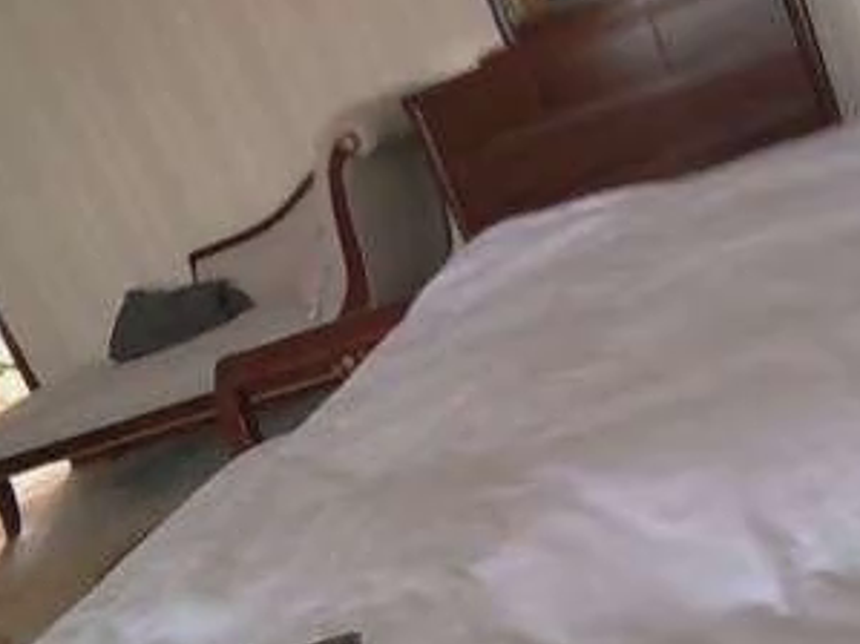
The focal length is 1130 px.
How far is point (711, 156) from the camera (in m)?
3.15
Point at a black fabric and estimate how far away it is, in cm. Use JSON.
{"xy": [153, 320], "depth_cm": 383.0}
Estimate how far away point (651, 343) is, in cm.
98.1
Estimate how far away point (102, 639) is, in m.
0.82
